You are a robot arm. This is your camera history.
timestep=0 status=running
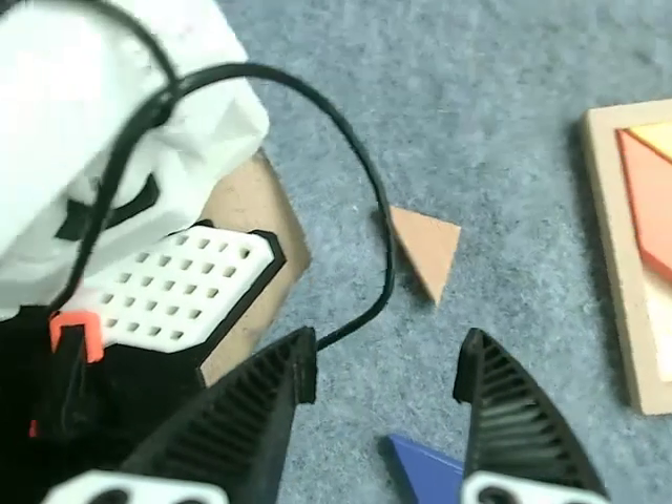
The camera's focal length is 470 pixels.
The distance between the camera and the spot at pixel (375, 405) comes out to 7.5 inches.
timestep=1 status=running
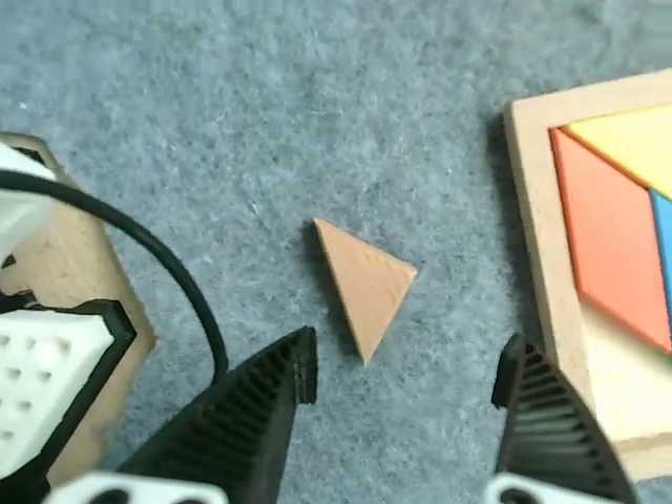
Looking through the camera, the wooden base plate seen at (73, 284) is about 6.0 inches away.
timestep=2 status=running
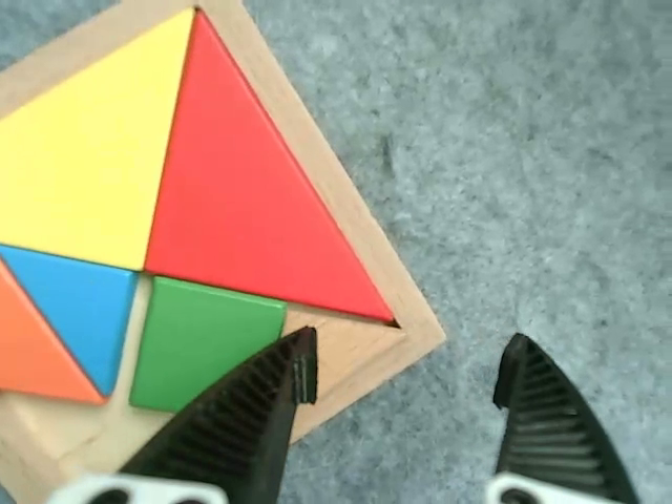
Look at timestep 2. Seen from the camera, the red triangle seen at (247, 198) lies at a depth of 4.9 inches.
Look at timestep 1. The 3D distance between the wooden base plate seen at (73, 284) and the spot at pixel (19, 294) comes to 0.6 inches.
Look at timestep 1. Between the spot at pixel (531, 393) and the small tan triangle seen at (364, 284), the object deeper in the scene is the small tan triangle seen at (364, 284).
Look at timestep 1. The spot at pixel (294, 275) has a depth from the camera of 5.9 inches.
